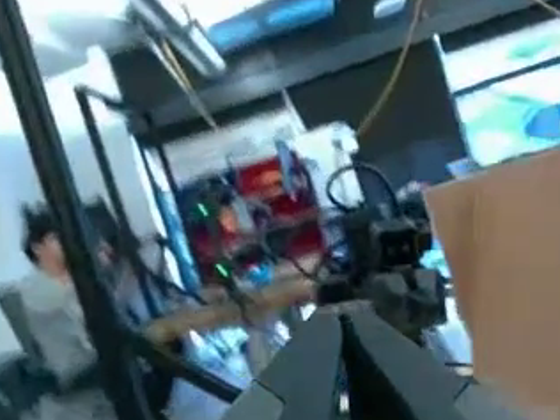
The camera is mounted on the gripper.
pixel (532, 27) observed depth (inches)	145
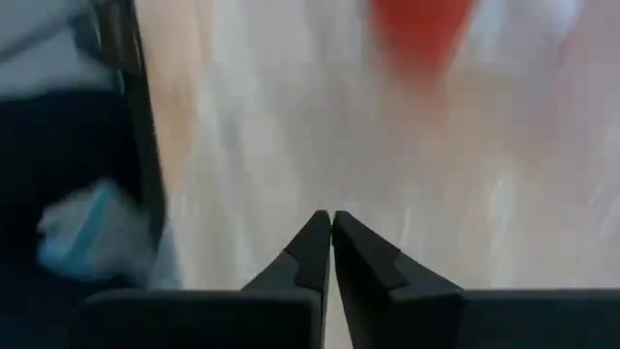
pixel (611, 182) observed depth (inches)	8
